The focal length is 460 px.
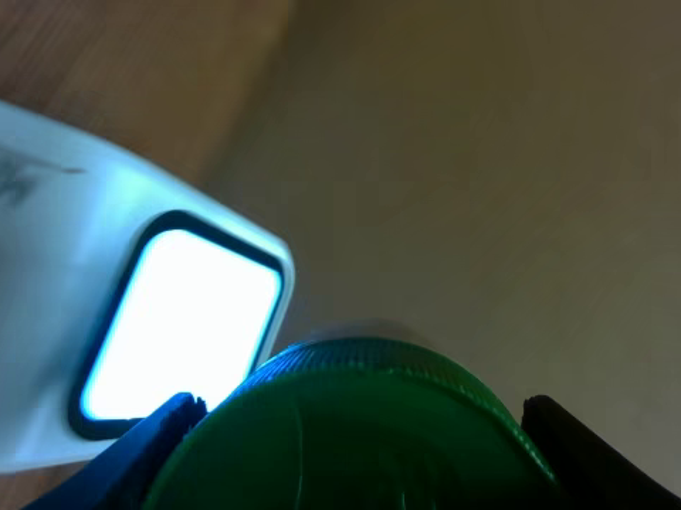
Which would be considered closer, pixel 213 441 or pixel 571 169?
pixel 213 441

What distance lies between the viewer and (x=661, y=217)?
0.285 m

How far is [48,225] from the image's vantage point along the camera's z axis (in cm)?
12.2

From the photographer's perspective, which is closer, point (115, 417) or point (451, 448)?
point (451, 448)

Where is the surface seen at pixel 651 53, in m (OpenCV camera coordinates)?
(0.238, -0.155, 0.331)

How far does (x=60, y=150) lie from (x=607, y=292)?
28.3 centimetres

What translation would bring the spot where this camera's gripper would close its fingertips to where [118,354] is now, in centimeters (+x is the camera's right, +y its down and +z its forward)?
(-7.2, -0.5, 4.6)

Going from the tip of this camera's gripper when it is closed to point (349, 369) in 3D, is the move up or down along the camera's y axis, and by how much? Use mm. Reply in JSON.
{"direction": "up", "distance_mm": 19}

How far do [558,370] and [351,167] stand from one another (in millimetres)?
180

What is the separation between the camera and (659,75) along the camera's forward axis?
324 mm

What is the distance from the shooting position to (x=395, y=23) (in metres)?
0.354

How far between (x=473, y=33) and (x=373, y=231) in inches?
7.29

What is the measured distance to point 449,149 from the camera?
0.312 meters

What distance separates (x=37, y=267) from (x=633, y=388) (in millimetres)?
285

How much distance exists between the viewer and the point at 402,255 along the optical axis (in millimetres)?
286

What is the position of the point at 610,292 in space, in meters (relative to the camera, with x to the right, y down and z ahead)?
(0.166, 0.023, 0.270)

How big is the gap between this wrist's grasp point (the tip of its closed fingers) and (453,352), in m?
0.180

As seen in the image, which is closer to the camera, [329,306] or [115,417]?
[115,417]

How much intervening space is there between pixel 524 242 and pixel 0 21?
10.54 inches

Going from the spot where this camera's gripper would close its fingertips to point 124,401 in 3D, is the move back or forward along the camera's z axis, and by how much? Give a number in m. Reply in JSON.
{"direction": "forward", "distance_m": 0.052}

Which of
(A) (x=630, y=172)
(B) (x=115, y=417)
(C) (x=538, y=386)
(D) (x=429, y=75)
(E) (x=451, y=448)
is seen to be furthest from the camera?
(D) (x=429, y=75)

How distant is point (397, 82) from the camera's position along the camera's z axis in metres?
0.333

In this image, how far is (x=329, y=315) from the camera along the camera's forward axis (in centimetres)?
27.6

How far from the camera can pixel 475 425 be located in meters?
0.065

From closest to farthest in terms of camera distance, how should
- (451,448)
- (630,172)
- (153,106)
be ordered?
(451,448) < (153,106) < (630,172)

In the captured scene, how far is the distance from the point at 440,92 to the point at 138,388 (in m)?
0.276

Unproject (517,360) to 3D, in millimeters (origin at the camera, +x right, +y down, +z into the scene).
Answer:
(103, 61, 260)
